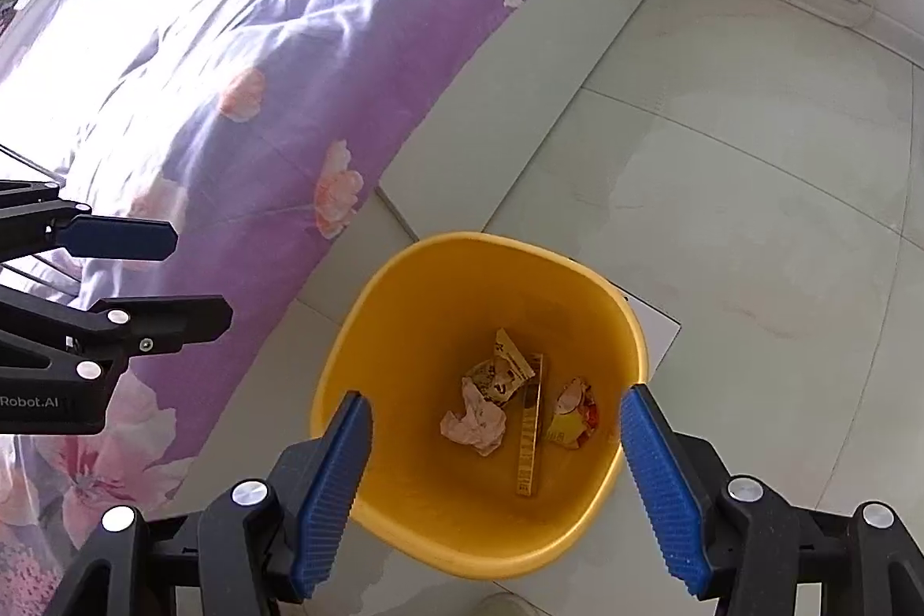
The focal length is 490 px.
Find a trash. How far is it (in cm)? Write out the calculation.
Pixel: (474, 425)
Edge pixels: (463, 446), (487, 400)
Size in the image = sqrt((487 - 463)^2 + (446 - 400)^2) = 52 px
Actual size ≈ 5.4 cm
Depth = focal length * actual size / size in the image = 490 * 5.4 / 52 = 50.9 cm
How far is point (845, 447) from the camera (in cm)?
53.4
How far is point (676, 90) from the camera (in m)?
0.813
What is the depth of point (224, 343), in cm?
32.7
